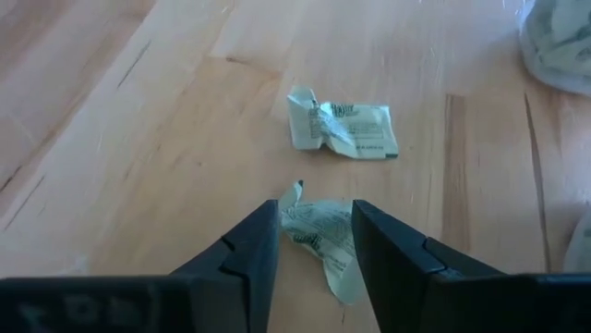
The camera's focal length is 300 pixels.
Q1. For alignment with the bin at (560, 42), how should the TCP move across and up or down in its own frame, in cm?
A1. Shift 12.3 centimetres to the right and 6.1 centimetres up.

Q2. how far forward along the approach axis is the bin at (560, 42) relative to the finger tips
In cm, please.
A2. Roughly 6.7 centimetres ahead of the tips.

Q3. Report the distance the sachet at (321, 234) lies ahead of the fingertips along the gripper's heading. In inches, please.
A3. 0.2 inches ahead.

